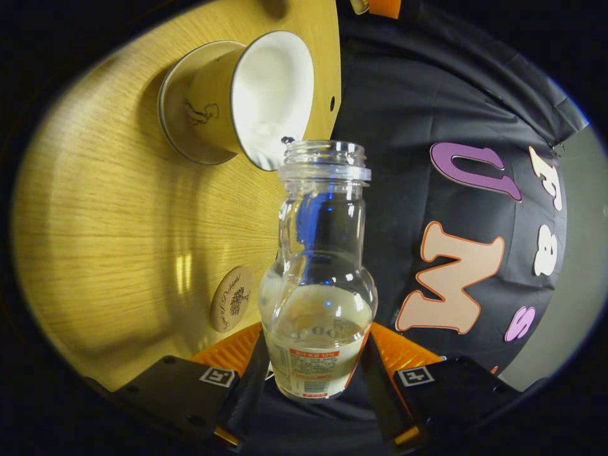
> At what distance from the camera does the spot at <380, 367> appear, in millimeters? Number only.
71
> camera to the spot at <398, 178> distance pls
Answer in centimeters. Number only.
53.3
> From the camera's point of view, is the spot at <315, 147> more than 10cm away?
No.
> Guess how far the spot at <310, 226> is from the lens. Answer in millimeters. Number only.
86
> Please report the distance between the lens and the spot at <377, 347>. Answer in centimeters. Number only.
9.1
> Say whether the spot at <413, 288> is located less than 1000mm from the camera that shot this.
Yes.
